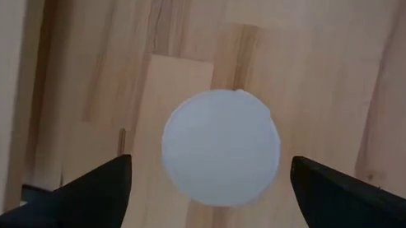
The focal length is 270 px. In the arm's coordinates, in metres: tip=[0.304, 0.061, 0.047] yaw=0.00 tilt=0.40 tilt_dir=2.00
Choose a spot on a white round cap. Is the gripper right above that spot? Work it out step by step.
White round cap: pixel (221, 146)
Spot straight below the gripper: (217, 169)
Offset right in the image ≈ 0.003 m
Offset up in the image ≈ 0.010 m
Image right, in the arm's axes = (cos(yaw), sin(yaw)) = (cos(0.00), sin(0.00)) = (1.000, 0.000)
Image up, in the arm's axes = (-sin(yaw), cos(yaw)) = (0.000, 1.000)
Move = offset right × image right + offset up × image up = 0.003 × (1.000, 0.000) + 0.010 × (0.000, 1.000) = (0.003, 0.010) m
New position = tip + move = (0.304, 0.061) + (0.003, 0.010) = (0.307, 0.071) m
Length of the move = √(0.003² + 0.010²) = 0.010 m
Lined up (within 0.02 m)? 0.010 < 0.02, so yes
